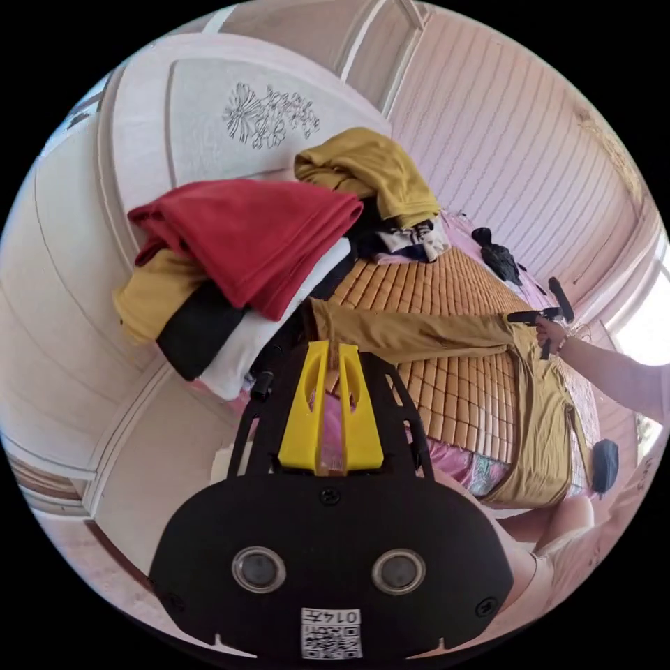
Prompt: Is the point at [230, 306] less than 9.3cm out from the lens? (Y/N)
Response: N

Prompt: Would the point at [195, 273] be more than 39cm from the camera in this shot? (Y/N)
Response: N

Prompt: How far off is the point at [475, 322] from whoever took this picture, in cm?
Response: It's roughly 44.6cm from the lens.

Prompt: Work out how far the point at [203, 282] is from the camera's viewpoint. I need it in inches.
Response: Its depth is about 8.3in.

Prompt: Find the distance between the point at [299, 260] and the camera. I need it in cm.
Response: Looks like 24.8cm.

